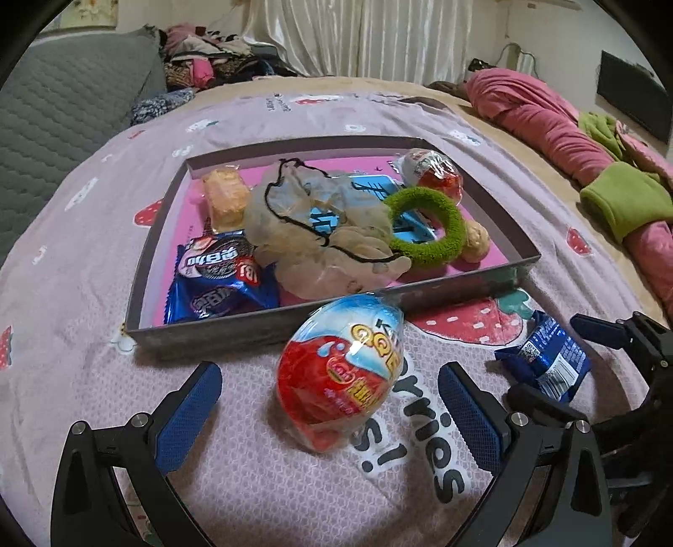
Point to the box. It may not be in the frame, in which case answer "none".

column 219, row 336

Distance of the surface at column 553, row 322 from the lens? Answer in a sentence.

Along the camera's viewing axis, the surface at column 553, row 322 is 133 mm out.

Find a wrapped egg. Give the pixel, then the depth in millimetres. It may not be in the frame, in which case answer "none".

column 340, row 370, 93 mm

